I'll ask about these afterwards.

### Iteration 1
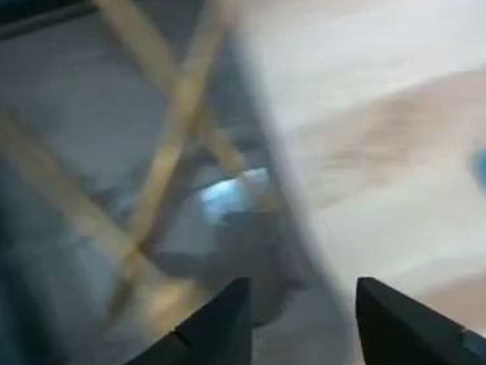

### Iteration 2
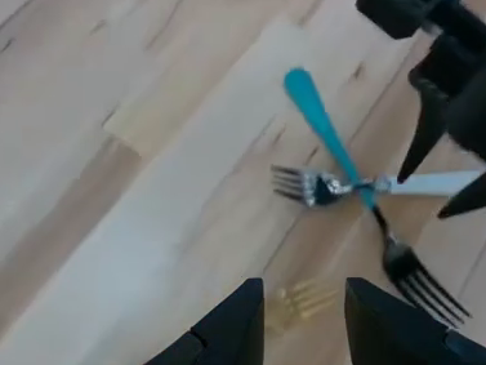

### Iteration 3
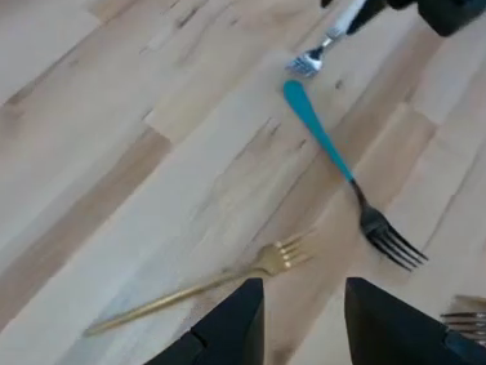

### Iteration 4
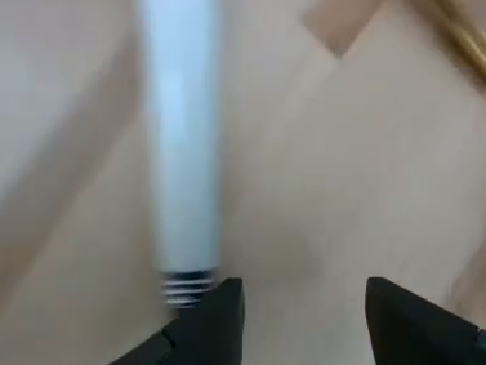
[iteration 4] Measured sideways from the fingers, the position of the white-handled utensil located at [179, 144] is 3.1 cm left.
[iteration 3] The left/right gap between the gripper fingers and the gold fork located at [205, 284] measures 5.7 cm left.
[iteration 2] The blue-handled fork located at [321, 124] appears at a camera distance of 29.3 cm.
